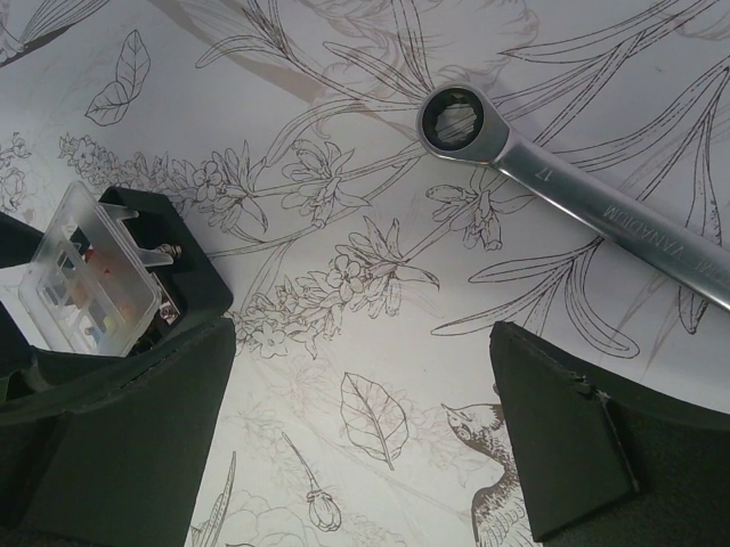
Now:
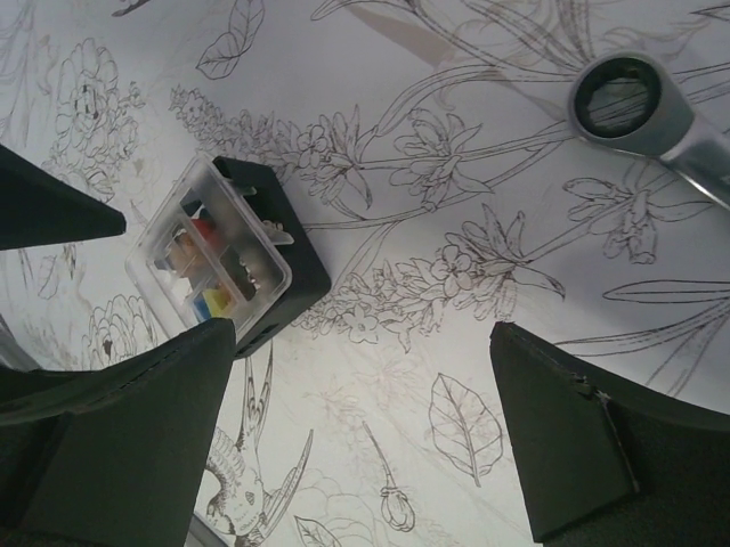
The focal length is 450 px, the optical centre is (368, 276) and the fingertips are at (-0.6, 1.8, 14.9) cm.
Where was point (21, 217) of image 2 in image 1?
out of view
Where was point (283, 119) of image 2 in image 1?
[177, 158]
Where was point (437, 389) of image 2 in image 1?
[345, 387]
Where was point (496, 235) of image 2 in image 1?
[378, 241]
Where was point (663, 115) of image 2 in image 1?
[487, 130]
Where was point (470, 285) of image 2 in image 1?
[362, 288]
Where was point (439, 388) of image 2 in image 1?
[347, 386]
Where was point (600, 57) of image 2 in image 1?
[437, 88]
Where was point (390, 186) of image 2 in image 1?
[283, 209]
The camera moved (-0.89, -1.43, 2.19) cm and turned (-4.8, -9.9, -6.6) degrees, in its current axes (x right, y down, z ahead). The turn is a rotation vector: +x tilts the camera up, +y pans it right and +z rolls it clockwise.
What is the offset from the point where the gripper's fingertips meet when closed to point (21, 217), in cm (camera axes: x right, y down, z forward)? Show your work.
In image 1: out of view, so can't triangulate
Depth ≈ 19.7 cm
Right of the camera ≈ -15.5 cm
Down from the camera ≈ -2.6 cm
Offset = (right, down, depth) - fingertips = (-15.5, -2.6, 19.7) - (-0.6, 1.8, 14.9) = (-14.9, -4.4, 4.8) cm
Is that point where the fingertips would close? no
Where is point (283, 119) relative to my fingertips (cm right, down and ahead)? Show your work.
In image 1: (177, 158)
Lens distortion: small
Without the rotation = (177, 158) rotated by (4.8, 9.9, 6.6) degrees = (276, 108)
Shift in y = 108 - 119 = -11 px
Pixels from centre = 108 - 276 = -168 px
Depth = (focal length · move down - pixels from centre · move ahead) / shift = (450 · (-1.43) - (-168) · 2.19) / (-11) = (-643.5 - (-367.92)) / (-11) = -275.58 / (-11) = 25.1 cm
Right of the camera = (x - centre x) · depth / focal length = (283 - 368) · 25.1 / 450 = -4.7 cm
Down from the camera = (y - centre y) · depth / focal length = (119 - 276) · 25.1 / 450 = -8.8 cm
Offset = (right, down, depth) - fingertips = (-4.7, -8.8, 25.1) - (-0.6, 1.8, 14.9) = (-4.1, -10.6, 10.2) cm
Is that point where the fingertips would close? no
